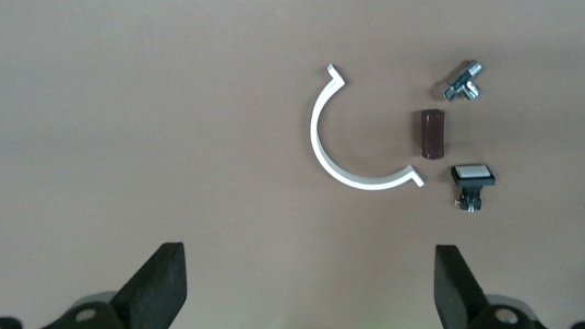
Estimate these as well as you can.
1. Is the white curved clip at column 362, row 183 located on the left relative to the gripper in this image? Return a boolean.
false
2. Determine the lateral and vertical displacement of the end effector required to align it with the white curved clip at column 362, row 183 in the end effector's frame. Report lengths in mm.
The gripper should go 45 millimetres to the right and 74 millimetres down.
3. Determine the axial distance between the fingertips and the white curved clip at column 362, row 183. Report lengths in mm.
402 millimetres more.
